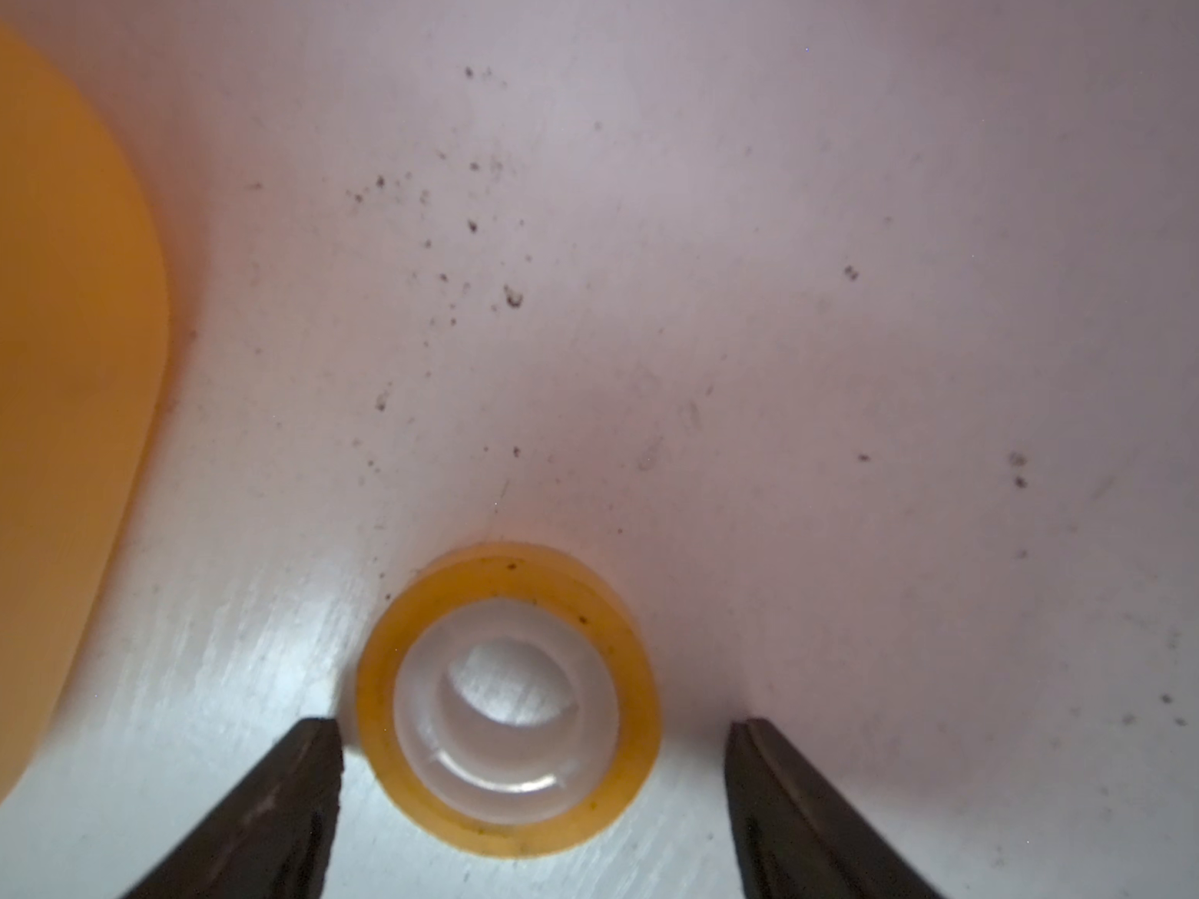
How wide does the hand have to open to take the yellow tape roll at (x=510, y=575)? 0.054 meters
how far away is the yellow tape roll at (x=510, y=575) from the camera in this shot 0.087 meters
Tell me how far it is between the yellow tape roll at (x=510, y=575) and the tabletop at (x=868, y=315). 0.070 meters
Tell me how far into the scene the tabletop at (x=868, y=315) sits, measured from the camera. 0.083 meters
